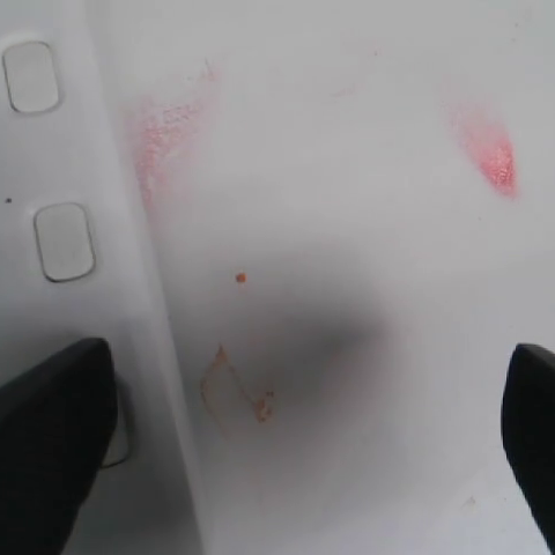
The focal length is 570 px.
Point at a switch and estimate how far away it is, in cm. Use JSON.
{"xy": [29, 64], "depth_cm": 13.7}
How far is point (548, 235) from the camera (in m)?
0.18
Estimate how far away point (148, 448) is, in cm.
12.9
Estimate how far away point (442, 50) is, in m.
0.18
